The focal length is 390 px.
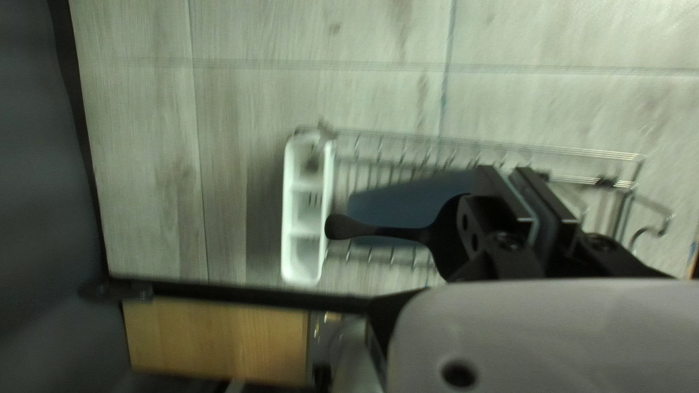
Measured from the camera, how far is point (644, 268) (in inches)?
4.18

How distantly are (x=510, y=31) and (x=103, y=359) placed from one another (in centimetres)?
69.1

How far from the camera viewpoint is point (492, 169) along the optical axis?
14.8 cm

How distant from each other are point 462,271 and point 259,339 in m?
0.536

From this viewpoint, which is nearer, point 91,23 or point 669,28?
point 669,28

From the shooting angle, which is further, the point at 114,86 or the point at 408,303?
the point at 114,86

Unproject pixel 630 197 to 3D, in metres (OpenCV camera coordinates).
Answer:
(0.320, 0.001, 0.443)

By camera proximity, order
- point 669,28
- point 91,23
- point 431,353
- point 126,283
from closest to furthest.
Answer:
point 431,353
point 669,28
point 91,23
point 126,283

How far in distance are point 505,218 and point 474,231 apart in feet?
0.041

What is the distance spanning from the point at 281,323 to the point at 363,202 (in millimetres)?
233

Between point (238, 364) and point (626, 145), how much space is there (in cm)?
59.4

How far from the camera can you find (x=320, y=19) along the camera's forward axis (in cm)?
43.6

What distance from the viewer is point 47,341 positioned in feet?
1.634

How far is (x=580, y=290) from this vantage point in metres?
0.079

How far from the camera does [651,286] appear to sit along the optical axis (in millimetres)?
80

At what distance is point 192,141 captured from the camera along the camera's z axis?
1.649 feet

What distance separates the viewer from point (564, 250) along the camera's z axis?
11.5cm

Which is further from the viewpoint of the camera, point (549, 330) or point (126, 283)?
point (126, 283)

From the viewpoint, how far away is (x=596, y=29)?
0.402m

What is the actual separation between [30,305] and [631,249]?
2.368 feet

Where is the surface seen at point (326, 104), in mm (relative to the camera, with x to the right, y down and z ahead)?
(-24, -109, 464)

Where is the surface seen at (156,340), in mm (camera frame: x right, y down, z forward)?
(-297, 225, 613)

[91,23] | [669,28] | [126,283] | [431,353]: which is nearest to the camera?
[431,353]
